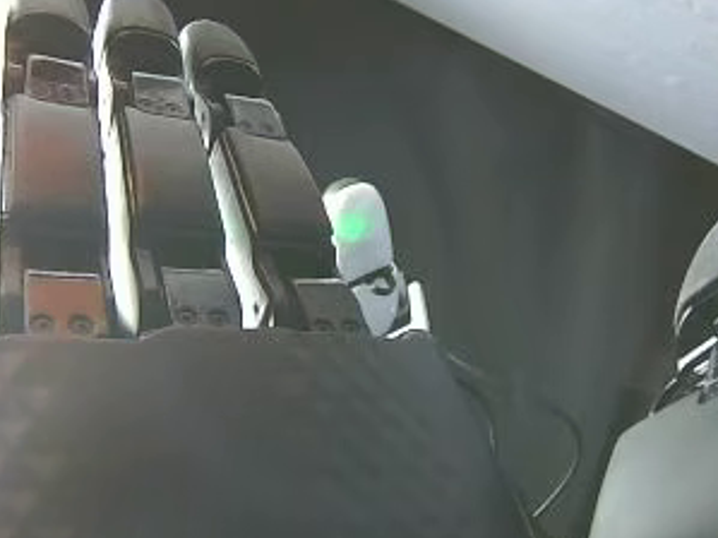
- depth of the spot at pixel (668, 258): 914mm.
- the spot at pixel (543, 133) depth from viewpoint: 899mm.
- lens-to-spot at pixel (620, 200) distance: 909mm.
- the spot at pixel (666, 212) observed depth: 916mm.
